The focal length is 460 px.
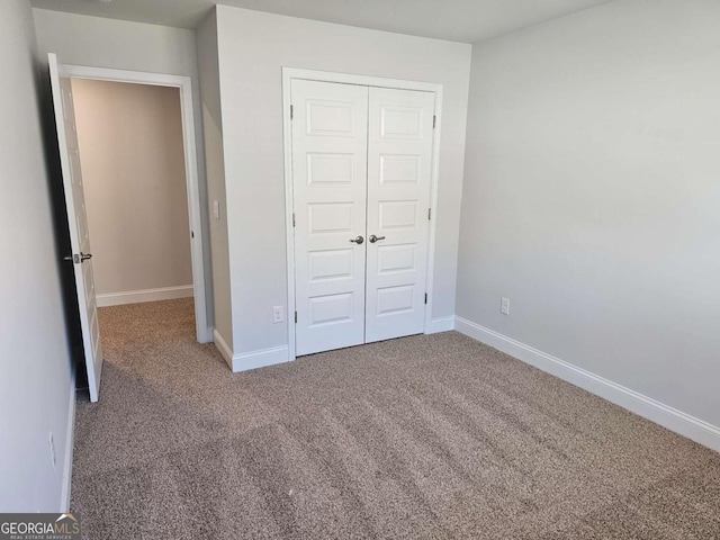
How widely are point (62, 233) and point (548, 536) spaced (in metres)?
3.39

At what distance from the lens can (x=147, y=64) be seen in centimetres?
325

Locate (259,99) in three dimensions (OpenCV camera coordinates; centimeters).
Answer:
(-67, -114, 306)

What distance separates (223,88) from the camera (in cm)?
294

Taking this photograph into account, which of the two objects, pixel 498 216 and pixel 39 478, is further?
pixel 498 216

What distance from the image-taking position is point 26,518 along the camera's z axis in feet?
4.30

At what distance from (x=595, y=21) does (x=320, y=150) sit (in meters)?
1.92

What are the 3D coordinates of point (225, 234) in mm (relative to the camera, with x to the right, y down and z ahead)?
(-937, -247, 3191)

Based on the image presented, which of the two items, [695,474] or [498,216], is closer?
[695,474]

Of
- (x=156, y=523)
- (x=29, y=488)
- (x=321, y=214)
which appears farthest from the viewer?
(x=321, y=214)

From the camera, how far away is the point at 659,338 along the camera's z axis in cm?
267

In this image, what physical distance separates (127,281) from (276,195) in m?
2.59

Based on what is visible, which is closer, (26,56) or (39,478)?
(39,478)

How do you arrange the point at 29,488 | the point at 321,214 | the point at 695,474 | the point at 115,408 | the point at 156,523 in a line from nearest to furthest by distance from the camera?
the point at 29,488 → the point at 156,523 → the point at 695,474 → the point at 115,408 → the point at 321,214

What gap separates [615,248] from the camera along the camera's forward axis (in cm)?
285

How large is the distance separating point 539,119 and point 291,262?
205cm

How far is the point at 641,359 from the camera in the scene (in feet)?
9.11

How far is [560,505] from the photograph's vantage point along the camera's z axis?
203cm

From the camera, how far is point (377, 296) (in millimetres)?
3840

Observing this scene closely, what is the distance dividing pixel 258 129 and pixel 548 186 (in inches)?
80.8

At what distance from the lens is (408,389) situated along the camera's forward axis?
3.09 m

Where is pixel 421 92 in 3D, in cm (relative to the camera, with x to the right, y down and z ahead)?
(49, -140, 362)

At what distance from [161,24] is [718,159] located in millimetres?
3515
